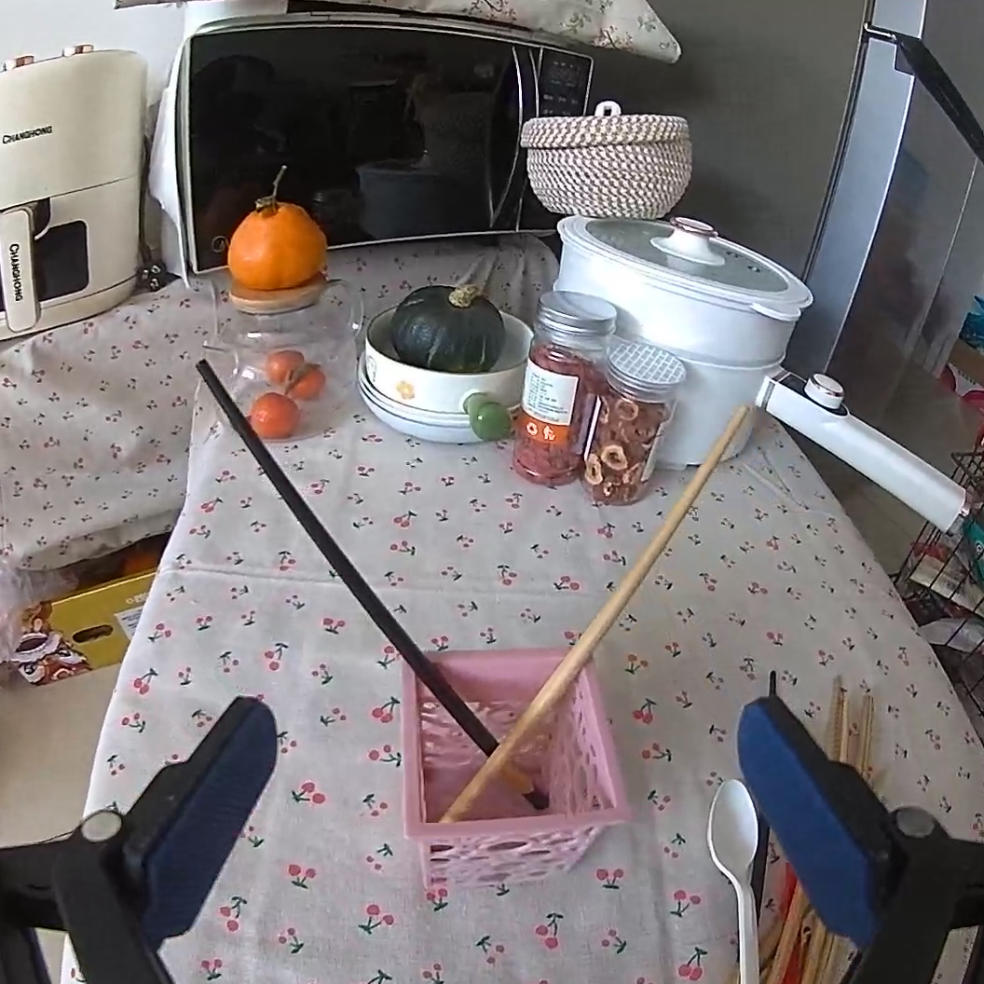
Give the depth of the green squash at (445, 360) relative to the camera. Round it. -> Approximately 45 cm.
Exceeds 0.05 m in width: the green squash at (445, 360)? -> yes
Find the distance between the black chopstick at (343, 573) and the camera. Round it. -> It's 19 cm away.
